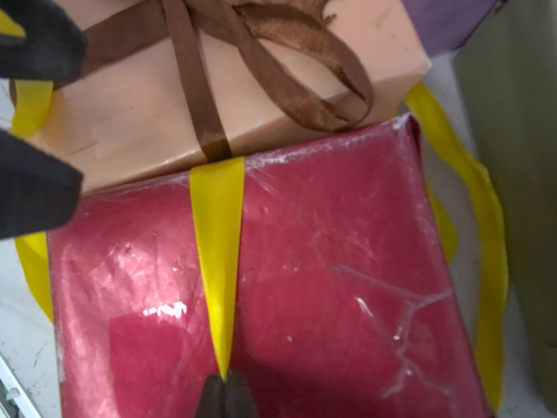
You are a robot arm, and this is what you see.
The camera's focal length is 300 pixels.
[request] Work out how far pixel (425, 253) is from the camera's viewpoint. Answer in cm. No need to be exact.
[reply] 10 cm
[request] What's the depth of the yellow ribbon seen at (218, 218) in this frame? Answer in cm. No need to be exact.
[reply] 10 cm
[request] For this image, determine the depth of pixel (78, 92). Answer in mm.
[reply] 119 mm
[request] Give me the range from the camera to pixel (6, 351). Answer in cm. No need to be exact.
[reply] 16 cm
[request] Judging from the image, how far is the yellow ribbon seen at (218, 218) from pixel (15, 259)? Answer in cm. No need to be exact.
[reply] 17 cm
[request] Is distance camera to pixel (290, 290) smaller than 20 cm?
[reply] Yes
